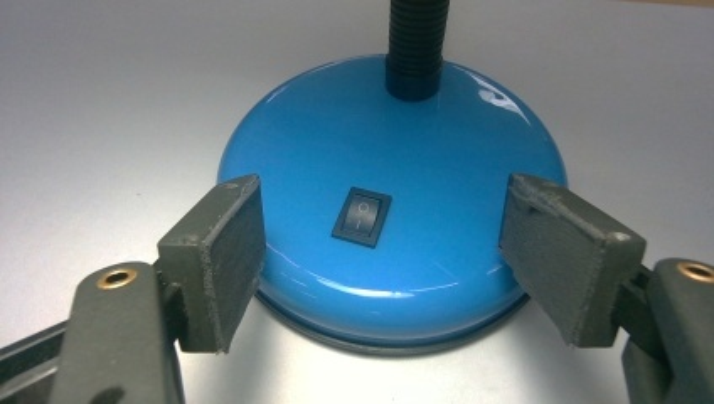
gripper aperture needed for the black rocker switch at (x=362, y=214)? 1.4 cm.
